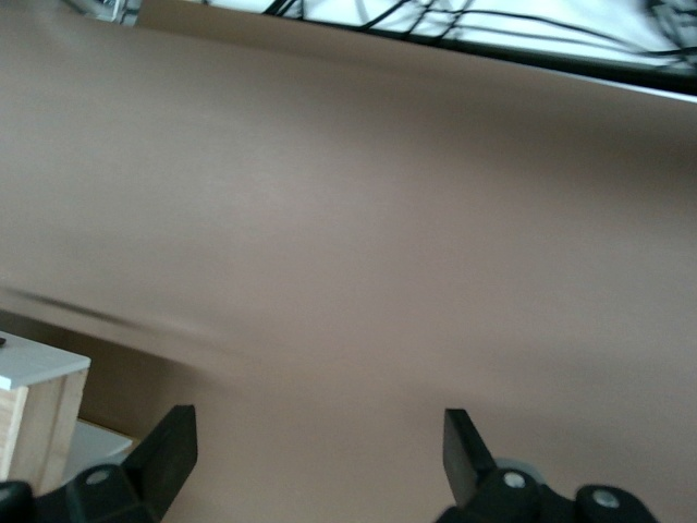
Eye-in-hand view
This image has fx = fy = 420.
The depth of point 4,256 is 21.0in.
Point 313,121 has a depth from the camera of 18.4in.
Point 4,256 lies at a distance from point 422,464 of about 22.5in.
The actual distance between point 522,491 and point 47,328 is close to 23.6in.
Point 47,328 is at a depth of 20.6in.
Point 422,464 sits 17.7in from the camera.
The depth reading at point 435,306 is 17.6in.
